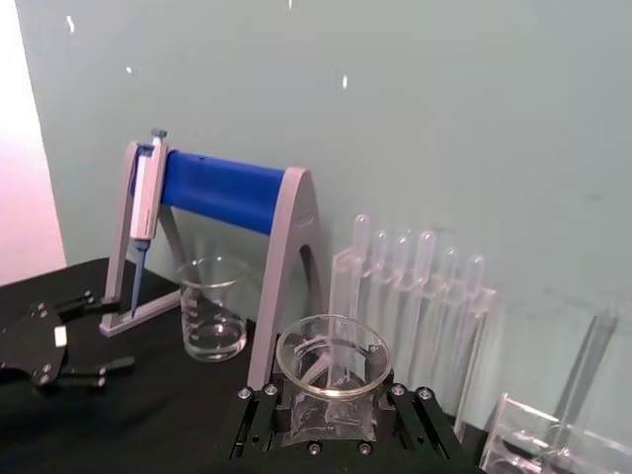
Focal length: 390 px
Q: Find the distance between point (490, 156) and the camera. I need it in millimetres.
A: 359 millimetres.
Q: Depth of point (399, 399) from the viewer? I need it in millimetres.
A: 138 millimetres.
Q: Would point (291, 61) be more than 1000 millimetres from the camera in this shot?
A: No.
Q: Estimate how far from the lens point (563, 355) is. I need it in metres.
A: 0.365 metres.
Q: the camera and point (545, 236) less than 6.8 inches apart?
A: No.
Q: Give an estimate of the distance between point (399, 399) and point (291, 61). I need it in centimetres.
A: 42.3 centimetres.
